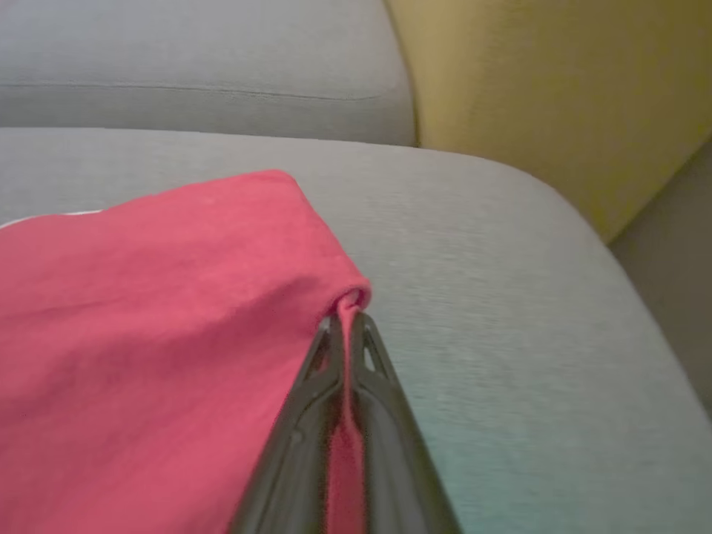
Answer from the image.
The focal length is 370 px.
Question: The surface at (542, 232) is how far from the camera?
(A) 14 centimetres
(B) 28 centimetres
Answer: (B)

Question: The surface at (311, 174) is how far from the camera?
(A) 58 centimetres
(B) 28 centimetres
(C) 122 centimetres
(D) 13 centimetres
Answer: (B)

Question: The garment at (89, 333) is how far from the camera?
(A) 30 centimetres
(B) 15 centimetres
Answer: (B)

Question: The surface at (153, 146) is how far from the camera?
(A) 16 centimetres
(B) 28 centimetres
Answer: (B)

Question: The surface at (508, 472) is how far from the camera?
(A) 7 centimetres
(B) 4 centimetres
(C) 15 centimetres
Answer: (C)

Question: The surface at (483, 272) is how far from the camera?
(A) 9 centimetres
(B) 23 centimetres
(C) 5 centimetres
(D) 14 centimetres
Answer: (B)

Question: The surface at (311, 174) from the garment at (89, 333), distance?
(A) 9 centimetres
(B) 4 centimetres
(C) 18 centimetres
(D) 36 centimetres
Answer: (C)

